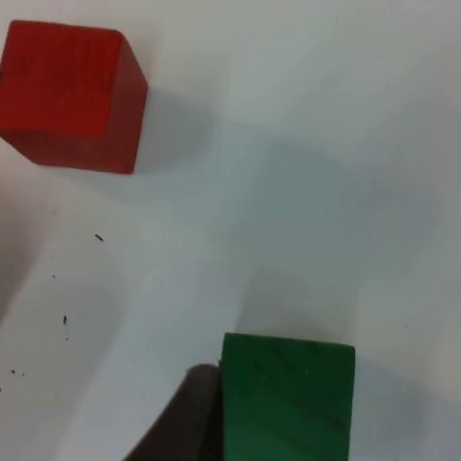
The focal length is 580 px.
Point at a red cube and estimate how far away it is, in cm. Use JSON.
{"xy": [67, 106], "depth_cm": 23.7}
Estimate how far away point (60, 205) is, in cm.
28.1
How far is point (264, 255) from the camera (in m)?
0.272
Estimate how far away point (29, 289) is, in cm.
27.4
